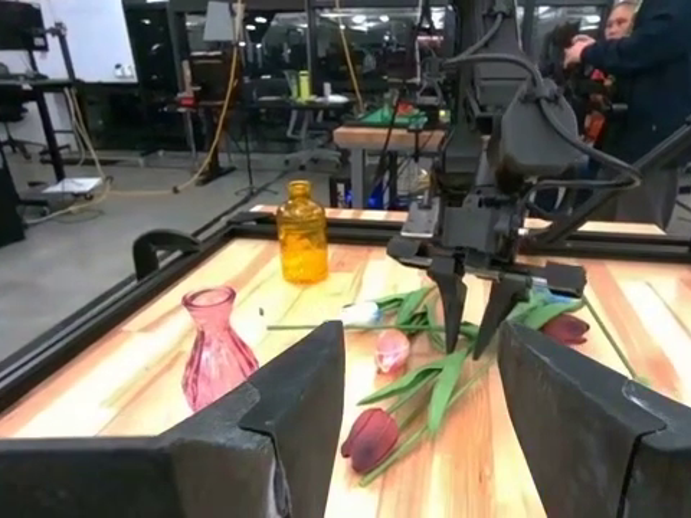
How wide must the gripper open to fit around the dark red tulip at 372,438? ~3.9 cm.
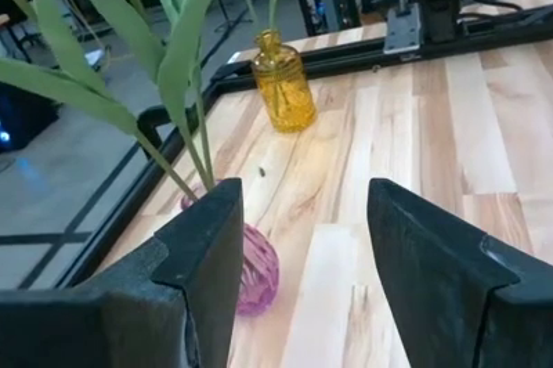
How wide must the gripper open to fit around the yellow vase at 277,65? ~6.2 cm.
